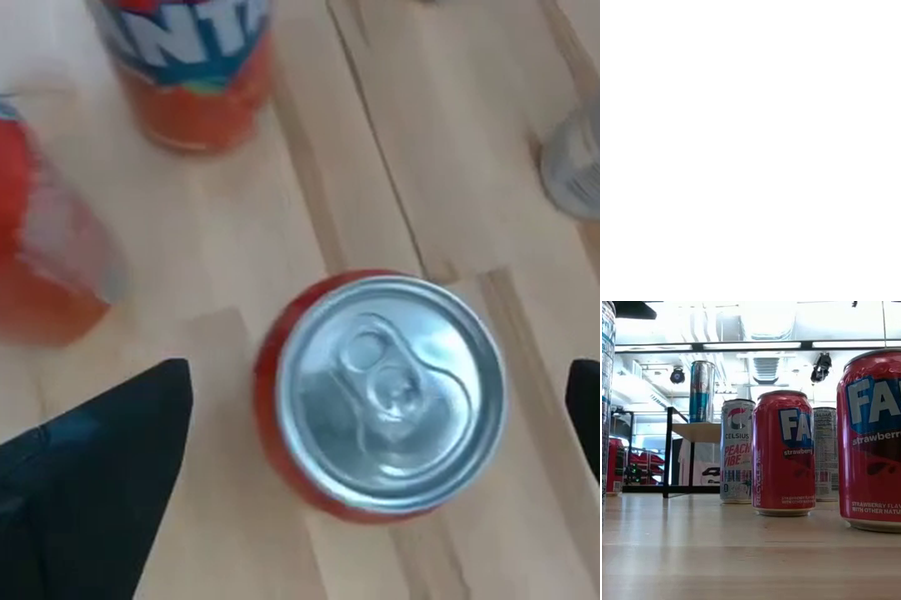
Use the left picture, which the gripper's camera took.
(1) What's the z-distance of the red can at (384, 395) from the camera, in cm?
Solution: About 12 cm
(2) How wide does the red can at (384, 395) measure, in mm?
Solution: About 60 mm
